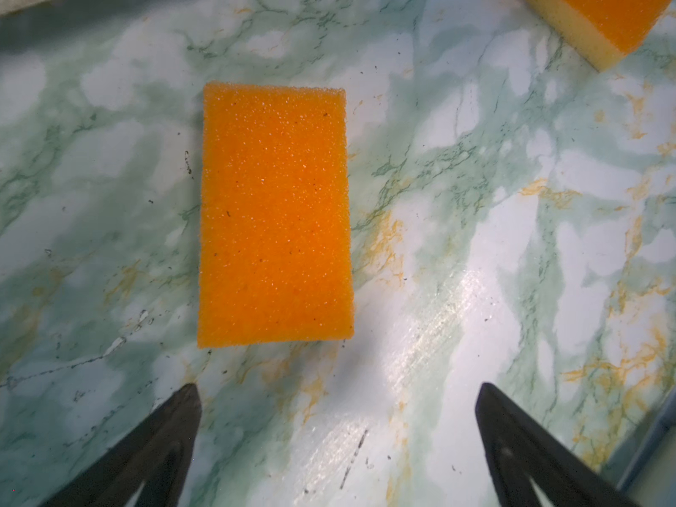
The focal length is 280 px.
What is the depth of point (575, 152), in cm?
18.1
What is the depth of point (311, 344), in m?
0.15
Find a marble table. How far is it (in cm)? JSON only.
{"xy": [44, 175], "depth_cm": 14.0}
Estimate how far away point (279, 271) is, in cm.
13.0
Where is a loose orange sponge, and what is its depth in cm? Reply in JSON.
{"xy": [276, 214], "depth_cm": 13.3}
